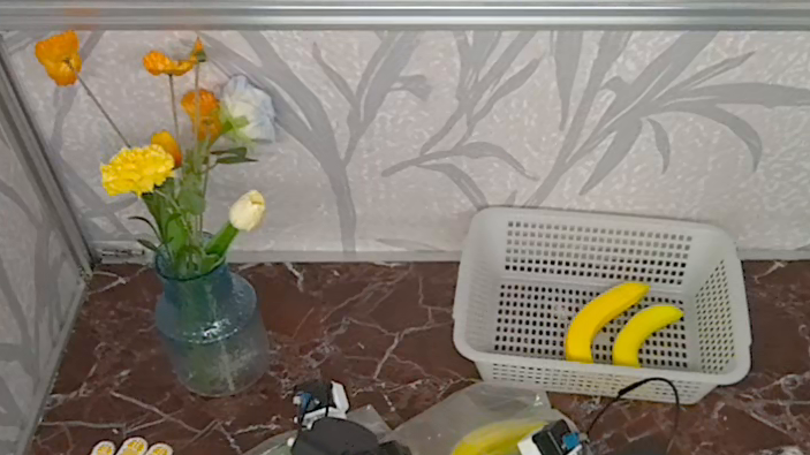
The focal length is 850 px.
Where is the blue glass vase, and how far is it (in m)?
(210, 328), 1.000 m
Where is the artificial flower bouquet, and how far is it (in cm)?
(169, 174), 88.0 cm
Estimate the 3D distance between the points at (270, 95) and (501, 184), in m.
0.340
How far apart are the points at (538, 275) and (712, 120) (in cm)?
30.6
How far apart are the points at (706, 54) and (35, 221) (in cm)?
90.1
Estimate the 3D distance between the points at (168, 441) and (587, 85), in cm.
68.3
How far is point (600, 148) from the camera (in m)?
1.145
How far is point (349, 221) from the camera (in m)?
1.234
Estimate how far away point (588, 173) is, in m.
1.168
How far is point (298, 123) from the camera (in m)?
1.103
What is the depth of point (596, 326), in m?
1.119
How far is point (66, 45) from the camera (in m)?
0.909
